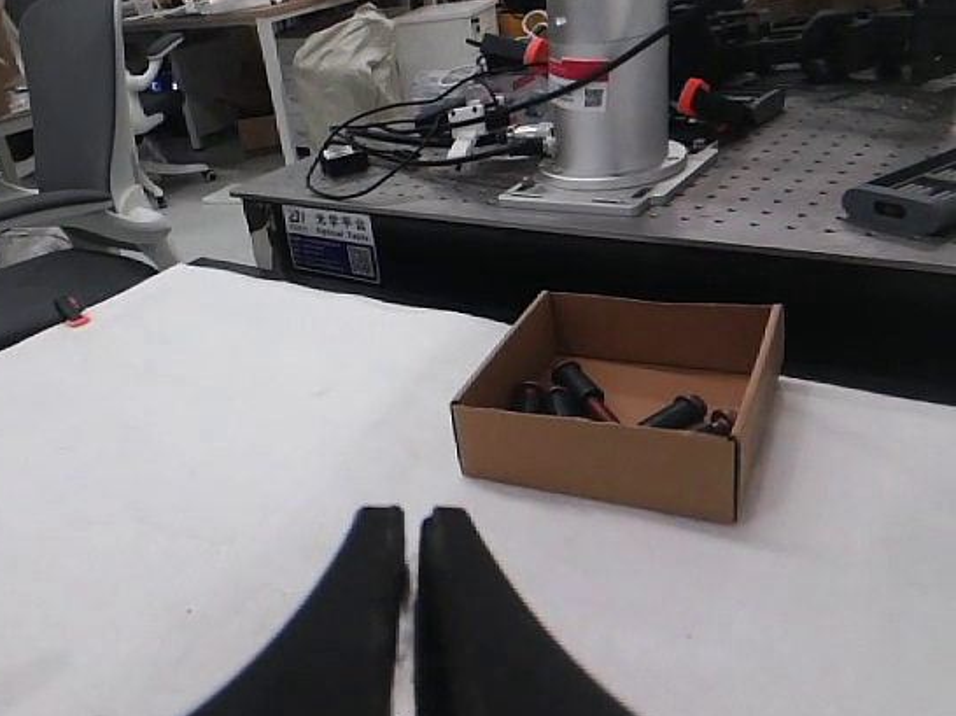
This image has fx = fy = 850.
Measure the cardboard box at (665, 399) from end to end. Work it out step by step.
Physical size ≈ 15.9 cm
Edges: (482, 366), (768, 418)
Size in pixels = sqrt((768 - 482)^2 + (418 - 366)^2) = 291 px
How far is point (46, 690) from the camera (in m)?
0.398
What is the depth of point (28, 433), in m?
0.620
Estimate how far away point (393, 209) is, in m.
0.780
